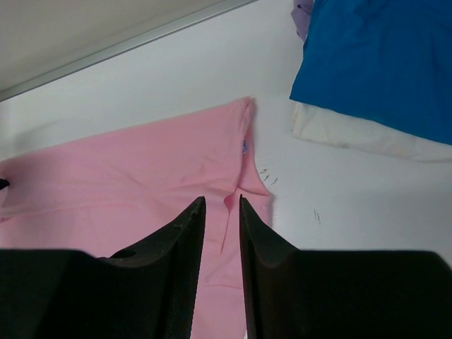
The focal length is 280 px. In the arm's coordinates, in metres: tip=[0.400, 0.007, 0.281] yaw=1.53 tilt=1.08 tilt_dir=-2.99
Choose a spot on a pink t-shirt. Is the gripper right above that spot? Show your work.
Pink t-shirt: pixel (93, 194)
Spot straight below the gripper: (292, 212)
Error right in the image ≈ -0.365 m
Error up in the image ≈ 0.034 m
Image right, in the arm's axes = (cos(yaw), sin(yaw)) = (cos(1.53), sin(1.53)) = (0.041, 0.999)
Image up, in the arm's axes = (-sin(yaw), cos(yaw)) = (-0.999, 0.041)
Move = error right × image right + error up × image up = -0.365 × (0.041, 0.999) + 0.034 × (-0.999, 0.041) = (-0.049, -0.363) m
Target = tip + move = (0.400, 0.007) + (-0.049, -0.363) = (0.351, -0.356) m
Distance to move = √((-0.049)² + (-0.363)²) = 0.366 m
Lined up (within 0.02 m)? 0.366 ≥ 0.02, so no
